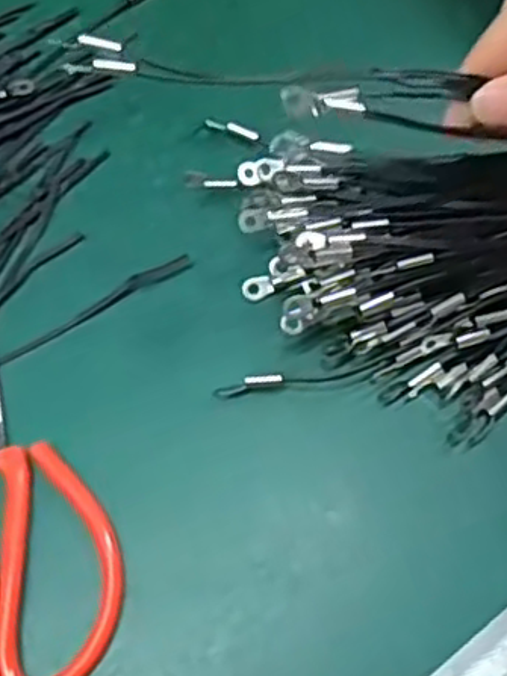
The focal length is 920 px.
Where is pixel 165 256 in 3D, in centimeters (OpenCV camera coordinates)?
(-3.2, -3.0, 34.0)

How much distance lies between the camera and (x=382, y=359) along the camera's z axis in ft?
1.041

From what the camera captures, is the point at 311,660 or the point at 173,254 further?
the point at 173,254

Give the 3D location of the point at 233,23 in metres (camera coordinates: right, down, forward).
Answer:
(-0.008, -0.128, 0.369)

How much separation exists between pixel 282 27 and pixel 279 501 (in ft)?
0.622

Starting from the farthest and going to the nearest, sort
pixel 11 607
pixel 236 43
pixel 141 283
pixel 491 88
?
pixel 236 43 → pixel 141 283 → pixel 11 607 → pixel 491 88

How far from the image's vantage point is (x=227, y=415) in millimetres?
317

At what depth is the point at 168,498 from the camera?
30.8cm

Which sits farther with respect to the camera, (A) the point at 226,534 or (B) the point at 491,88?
(A) the point at 226,534

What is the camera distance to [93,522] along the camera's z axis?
11.86 inches

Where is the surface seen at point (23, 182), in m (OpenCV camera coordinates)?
(-0.087, -0.059, 0.348)

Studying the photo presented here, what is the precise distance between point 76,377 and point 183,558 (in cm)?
7.3

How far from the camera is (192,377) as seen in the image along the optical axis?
32.3cm

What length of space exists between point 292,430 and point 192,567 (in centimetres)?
5.5

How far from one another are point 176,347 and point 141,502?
0.181 ft

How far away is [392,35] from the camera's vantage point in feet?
1.174

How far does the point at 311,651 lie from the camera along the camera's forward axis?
0.293 metres

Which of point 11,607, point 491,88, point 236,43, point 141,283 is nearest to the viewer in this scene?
point 491,88

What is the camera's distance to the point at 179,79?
0.360 m

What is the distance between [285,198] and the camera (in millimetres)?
323

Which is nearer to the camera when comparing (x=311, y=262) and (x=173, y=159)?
(x=311, y=262)

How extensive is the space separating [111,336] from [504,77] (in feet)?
0.523

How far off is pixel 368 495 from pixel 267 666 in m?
0.062
